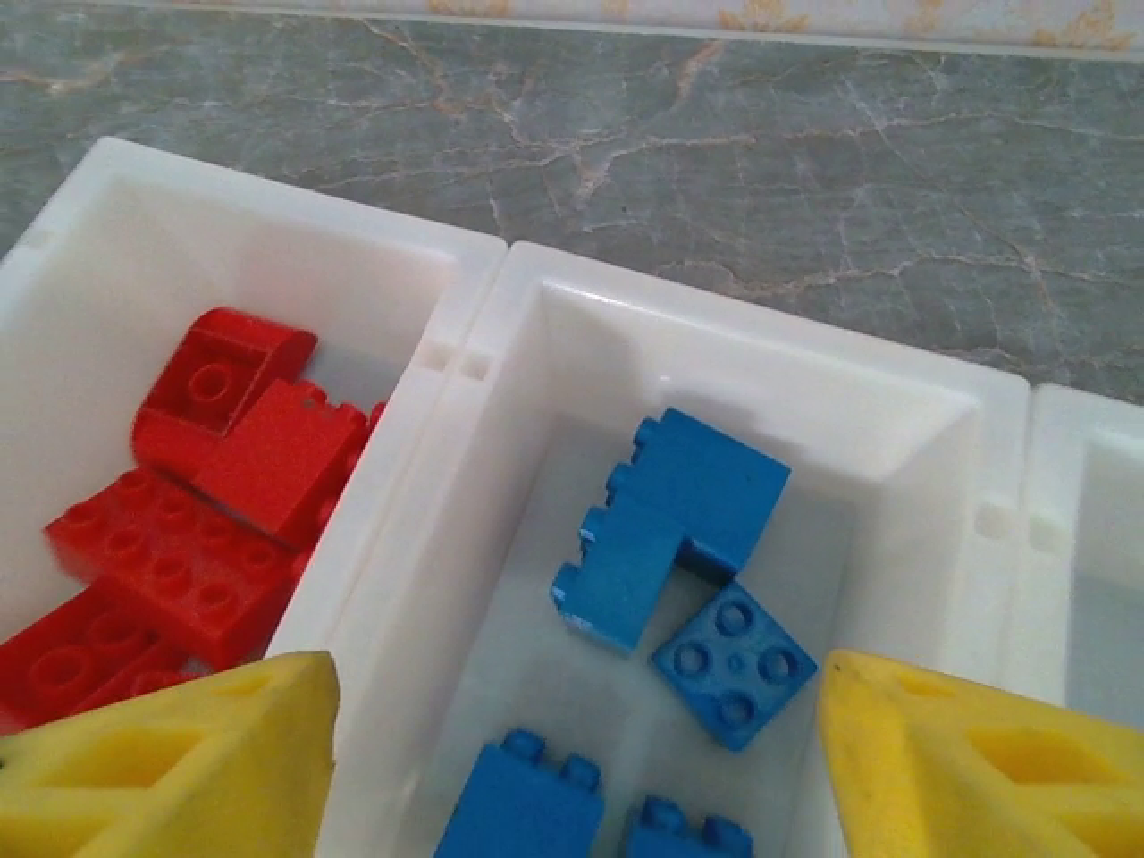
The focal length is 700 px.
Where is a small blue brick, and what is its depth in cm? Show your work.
Location: (733, 662)
Edges: (689, 624), (776, 711)
Size in the image = √((776 − 689)² + (711 − 624)²) = 123 px
True size ≈ 3.0 cm
Depth = focal length × true size / size in the image = 700 × 3.0 / 123 = 17.1 cm
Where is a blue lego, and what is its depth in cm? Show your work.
Location: (522, 808)
Edges: (462, 793), (597, 793)
Size in the image = 597 − 462 = 135 px
True size ≈ 3.2 cm
Depth = focal length × true size / size in the image = 700 × 3.2 / 135 = 16.6 cm
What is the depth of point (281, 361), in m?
0.23
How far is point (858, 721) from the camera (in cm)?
8.3
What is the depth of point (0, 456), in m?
0.18
